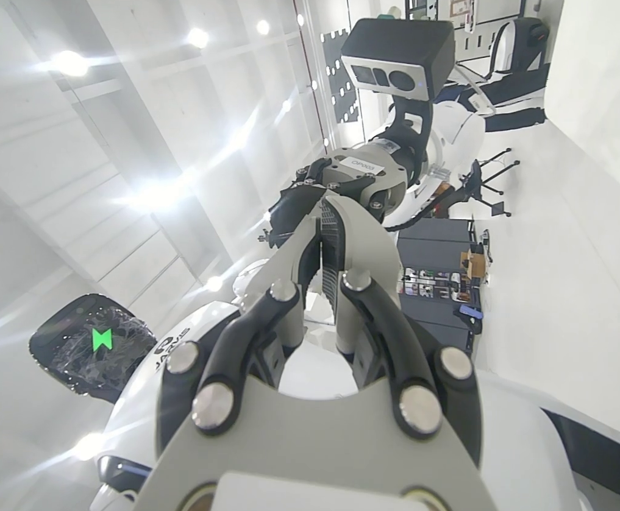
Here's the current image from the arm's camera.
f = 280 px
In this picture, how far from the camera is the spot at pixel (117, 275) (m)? 3.157 m
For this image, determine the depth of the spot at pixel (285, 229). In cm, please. 17.6 cm
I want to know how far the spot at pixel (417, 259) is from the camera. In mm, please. 4327 mm
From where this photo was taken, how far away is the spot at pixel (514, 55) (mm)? 1885 mm
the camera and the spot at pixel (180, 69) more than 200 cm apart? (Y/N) Y
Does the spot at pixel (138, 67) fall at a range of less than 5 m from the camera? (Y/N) Y
